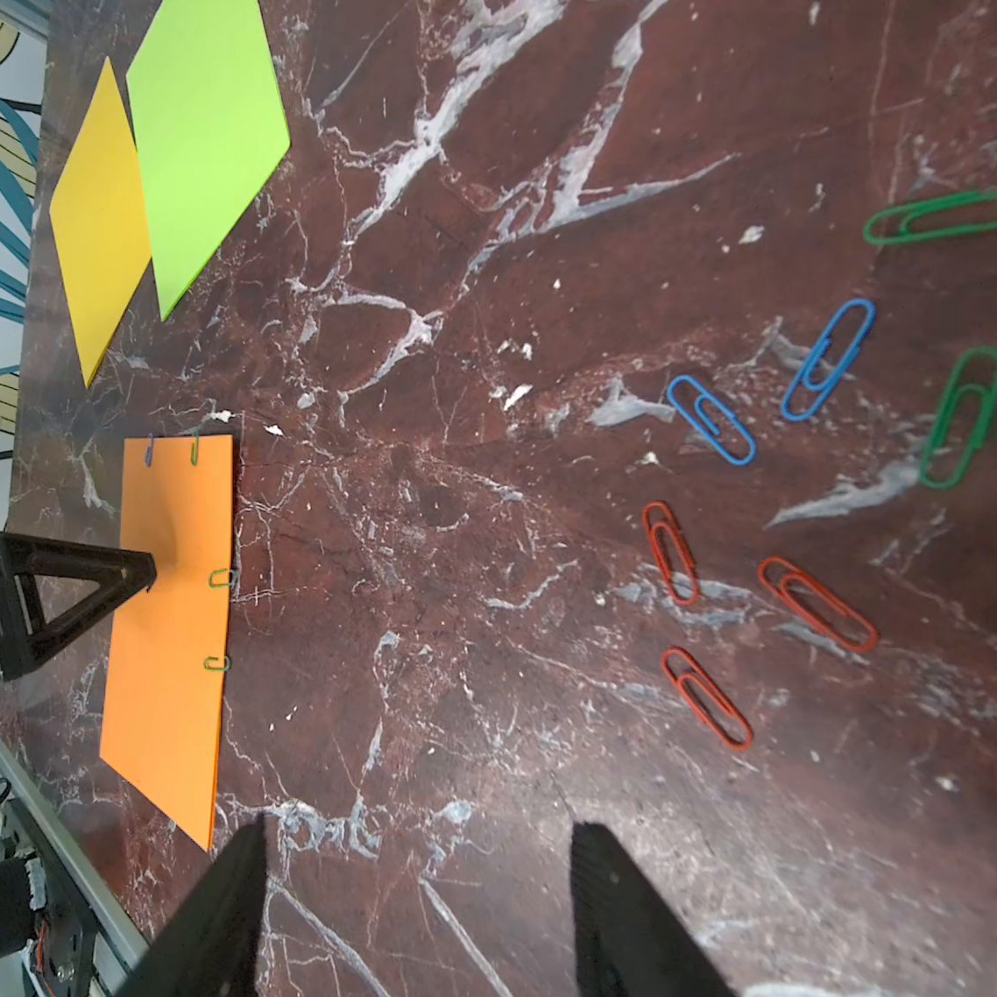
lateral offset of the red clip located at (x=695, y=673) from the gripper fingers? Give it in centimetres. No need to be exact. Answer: 8cm to the right
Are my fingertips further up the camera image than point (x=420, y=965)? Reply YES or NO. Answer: YES
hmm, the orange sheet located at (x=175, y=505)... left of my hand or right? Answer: left
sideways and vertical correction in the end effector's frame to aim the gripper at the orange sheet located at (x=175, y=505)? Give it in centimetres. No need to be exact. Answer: 15cm to the left; 7cm down
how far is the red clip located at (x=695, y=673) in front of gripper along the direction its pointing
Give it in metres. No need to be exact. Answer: 0.07m
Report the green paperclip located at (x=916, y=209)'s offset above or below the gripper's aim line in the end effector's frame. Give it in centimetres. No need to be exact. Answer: 9cm up
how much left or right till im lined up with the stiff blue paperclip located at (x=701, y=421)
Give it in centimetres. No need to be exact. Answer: 8cm to the right
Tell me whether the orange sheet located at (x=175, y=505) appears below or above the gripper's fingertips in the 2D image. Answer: above
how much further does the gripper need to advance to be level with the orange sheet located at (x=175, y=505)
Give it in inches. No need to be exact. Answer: 10in
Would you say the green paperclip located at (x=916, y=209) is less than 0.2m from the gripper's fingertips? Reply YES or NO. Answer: YES
